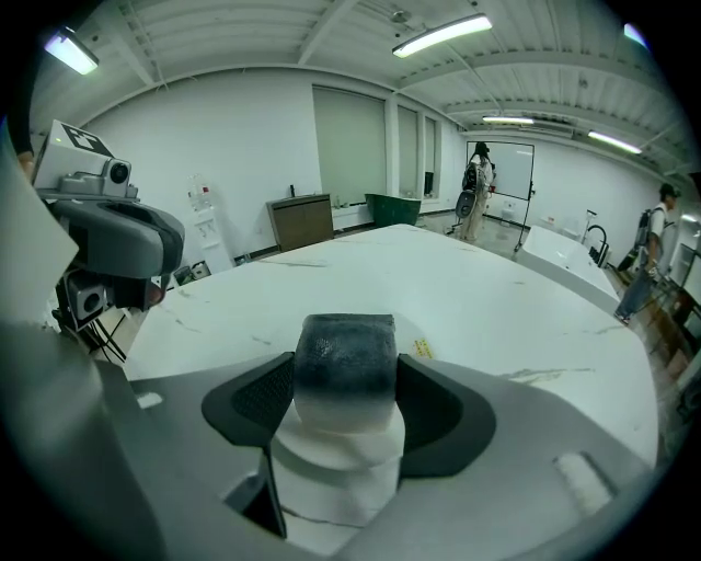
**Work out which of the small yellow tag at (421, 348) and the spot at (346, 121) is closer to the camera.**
the small yellow tag at (421, 348)

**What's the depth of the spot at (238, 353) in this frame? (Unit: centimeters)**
15.2 cm

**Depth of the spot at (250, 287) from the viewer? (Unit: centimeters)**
26.1 cm

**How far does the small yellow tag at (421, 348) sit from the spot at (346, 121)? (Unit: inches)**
139.9 in

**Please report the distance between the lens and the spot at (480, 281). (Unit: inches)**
9.3 in

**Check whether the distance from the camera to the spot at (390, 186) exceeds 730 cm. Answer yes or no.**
no

